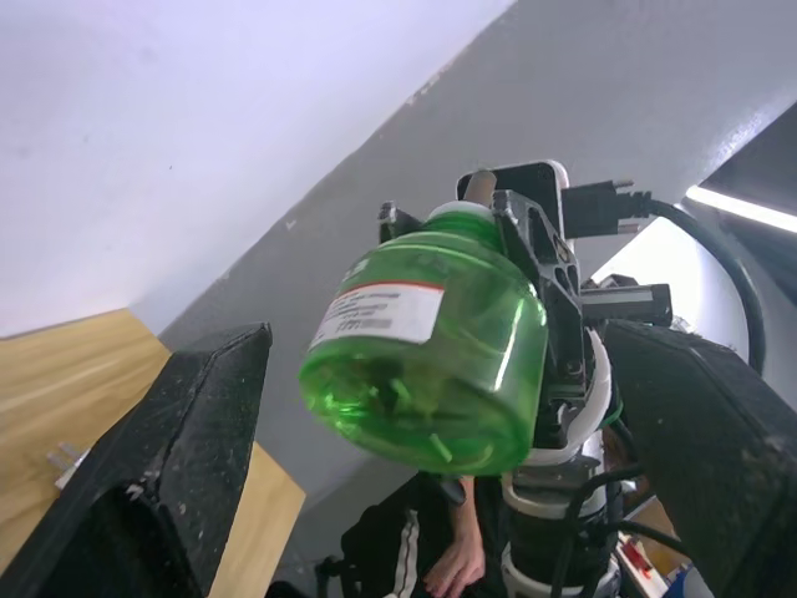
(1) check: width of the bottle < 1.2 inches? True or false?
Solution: false
